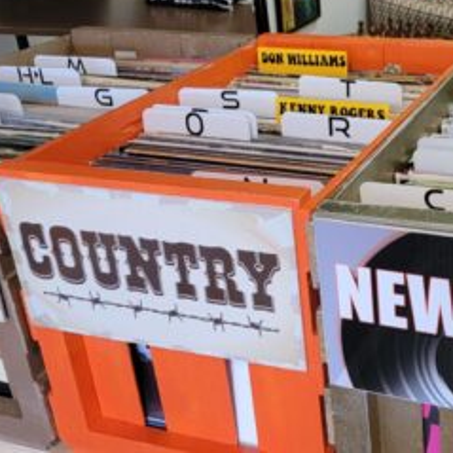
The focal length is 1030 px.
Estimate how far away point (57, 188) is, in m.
0.990
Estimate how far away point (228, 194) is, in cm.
93.4
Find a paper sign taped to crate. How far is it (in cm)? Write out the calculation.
Pixel: (158, 270)
Edges: (6, 228), (298, 308)
Size in the image = sqrt((298 - 6)^2 + (308 - 228)^2) = 303 px
Real size: about 29.0 cm
Distance from the camera = focal length * real size / size in the image = 1030 * 29.0 / 303 = 98.6 cm
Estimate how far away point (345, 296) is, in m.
0.929
